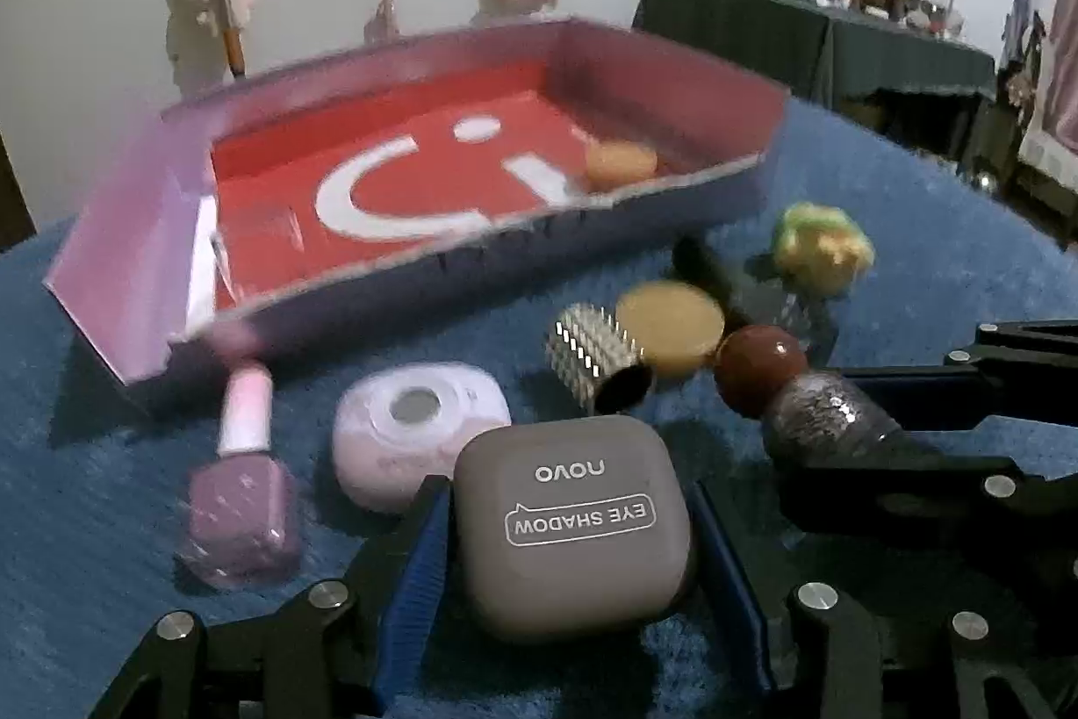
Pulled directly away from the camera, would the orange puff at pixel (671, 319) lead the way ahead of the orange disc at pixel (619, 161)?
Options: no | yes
no
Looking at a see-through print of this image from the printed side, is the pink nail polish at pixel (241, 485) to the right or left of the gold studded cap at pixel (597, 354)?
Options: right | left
left
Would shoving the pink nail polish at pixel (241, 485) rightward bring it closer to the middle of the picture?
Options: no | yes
yes
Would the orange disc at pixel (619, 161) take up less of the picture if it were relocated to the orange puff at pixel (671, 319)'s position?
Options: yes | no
no
